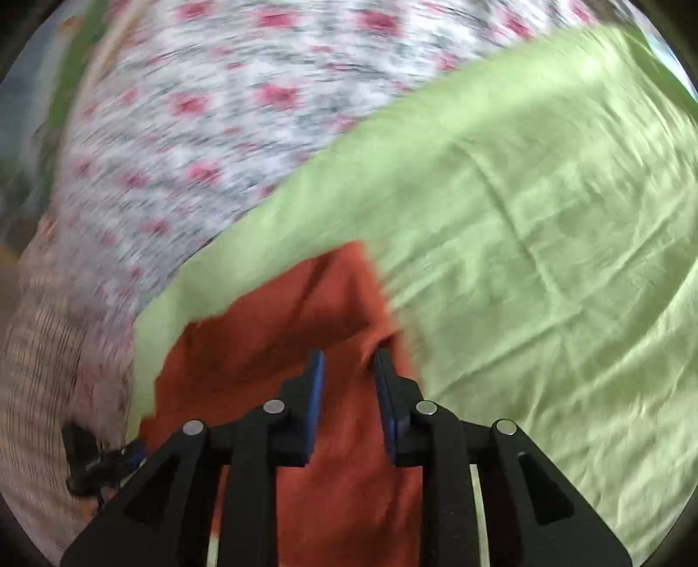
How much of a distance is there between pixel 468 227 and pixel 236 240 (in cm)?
29.4

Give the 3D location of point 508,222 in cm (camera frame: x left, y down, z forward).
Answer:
(-10.7, -4.3, 15.2)

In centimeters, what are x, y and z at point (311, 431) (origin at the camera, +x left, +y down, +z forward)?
(1.1, 4.4, 7.4)

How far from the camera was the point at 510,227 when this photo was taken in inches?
5.91

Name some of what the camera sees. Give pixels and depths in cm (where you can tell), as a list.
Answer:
- checked cloth [39, 349]
- green sheet [545, 244]: 13.2 cm
- floral quilt [227, 113]: 24.9 cm

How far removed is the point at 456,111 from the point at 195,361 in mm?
421

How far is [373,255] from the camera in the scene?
20.8 centimetres

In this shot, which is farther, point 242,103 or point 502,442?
point 242,103

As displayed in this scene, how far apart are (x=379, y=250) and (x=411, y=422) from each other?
0.150m

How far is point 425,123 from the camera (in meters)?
0.214

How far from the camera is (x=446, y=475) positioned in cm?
4.9

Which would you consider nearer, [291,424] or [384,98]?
[291,424]

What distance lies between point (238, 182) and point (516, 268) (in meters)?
0.332

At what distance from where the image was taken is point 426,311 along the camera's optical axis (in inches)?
6.69

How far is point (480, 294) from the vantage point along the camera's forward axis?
0.150 metres

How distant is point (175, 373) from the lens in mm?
345

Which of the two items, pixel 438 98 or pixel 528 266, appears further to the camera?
pixel 438 98

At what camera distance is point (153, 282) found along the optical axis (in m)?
0.462
